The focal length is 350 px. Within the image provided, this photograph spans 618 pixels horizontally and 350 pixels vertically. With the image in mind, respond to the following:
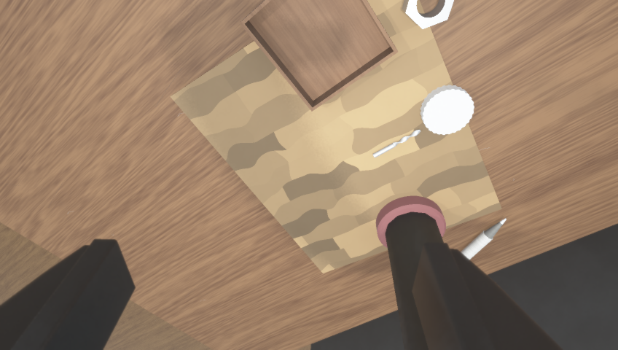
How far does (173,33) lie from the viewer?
0.357 meters

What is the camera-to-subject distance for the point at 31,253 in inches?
76.56

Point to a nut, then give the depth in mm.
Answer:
[430,16], 321 mm

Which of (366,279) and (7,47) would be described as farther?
(366,279)

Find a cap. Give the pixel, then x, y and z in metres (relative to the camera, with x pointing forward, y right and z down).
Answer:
(447, 109), at (0.375, 0.147, -0.070)

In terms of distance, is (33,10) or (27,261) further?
(27,261)

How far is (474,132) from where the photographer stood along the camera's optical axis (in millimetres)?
405

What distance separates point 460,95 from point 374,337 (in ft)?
2.263

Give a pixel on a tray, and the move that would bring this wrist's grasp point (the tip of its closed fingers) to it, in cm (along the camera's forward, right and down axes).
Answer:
(320, 43), offset (26.0, 2.1, -15.5)

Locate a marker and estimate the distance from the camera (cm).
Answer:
[482,240], 48.3 cm

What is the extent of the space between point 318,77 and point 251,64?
72mm

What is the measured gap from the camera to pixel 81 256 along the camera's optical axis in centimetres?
8.1

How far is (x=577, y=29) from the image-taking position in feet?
1.108

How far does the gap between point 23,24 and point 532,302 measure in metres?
0.891

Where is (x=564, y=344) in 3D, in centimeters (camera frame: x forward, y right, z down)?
(60.7, 44.1, 29.2)

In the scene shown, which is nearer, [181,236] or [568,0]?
[568,0]

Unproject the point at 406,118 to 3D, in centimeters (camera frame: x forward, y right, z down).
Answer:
(39.7, 11.0, -6.4)

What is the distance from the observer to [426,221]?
1.428 feet

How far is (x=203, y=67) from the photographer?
37.6 centimetres

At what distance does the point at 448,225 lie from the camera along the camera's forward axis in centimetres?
48.5

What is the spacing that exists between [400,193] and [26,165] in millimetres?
491
